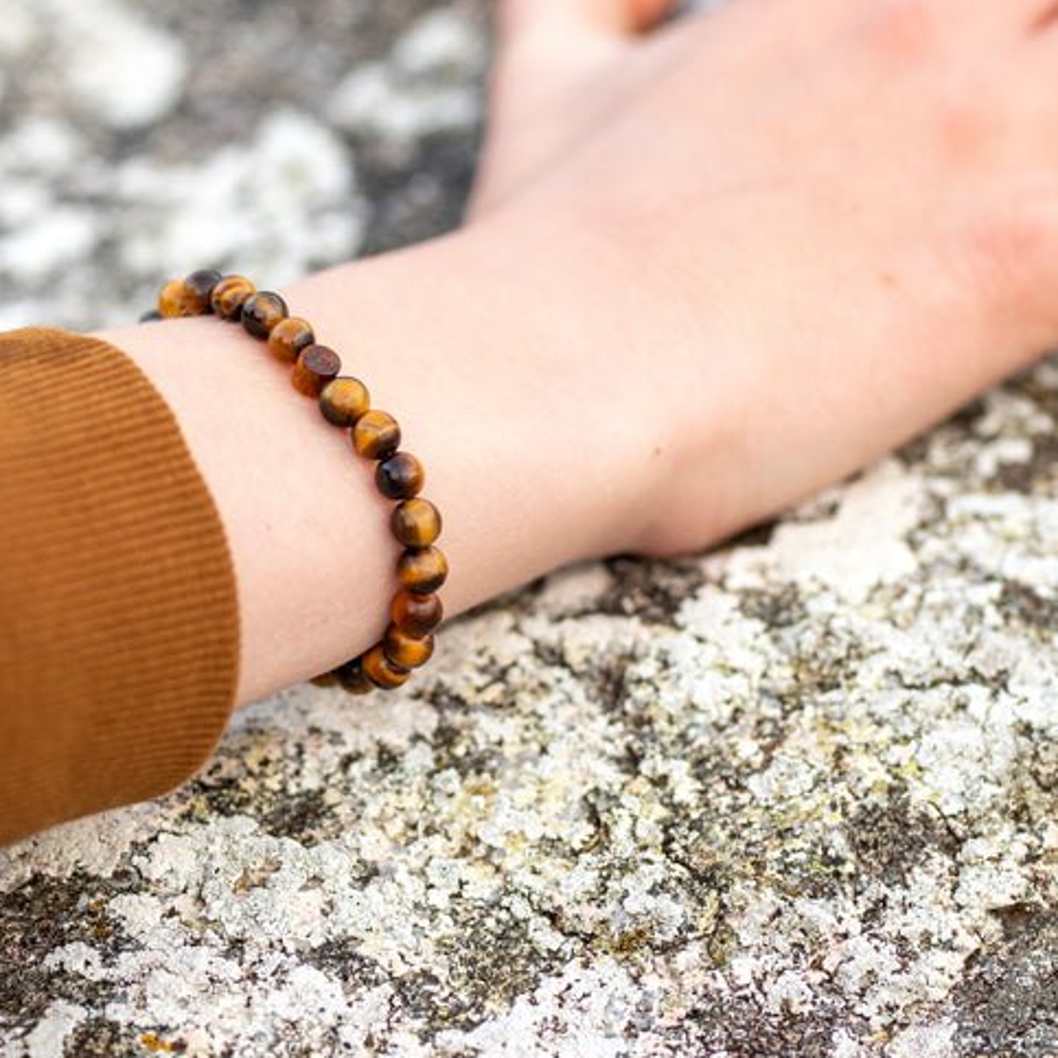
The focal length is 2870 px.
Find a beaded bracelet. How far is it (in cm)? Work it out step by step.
Position in the image: (369, 445)
Endpoints: (246, 277), (432, 647)
Size in pixels = √((432 − 246)² + (647 − 277)²) = 414 px
Physical size ≈ 6.6 cm
Depth = focal length × physical size / size in pixels = 2870 × 6.6 / 414 = 45.8 cm
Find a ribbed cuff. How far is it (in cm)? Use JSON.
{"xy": [31, 583], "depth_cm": 42.2}
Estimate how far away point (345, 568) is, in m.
0.451
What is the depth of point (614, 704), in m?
0.474
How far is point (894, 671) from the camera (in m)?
0.471
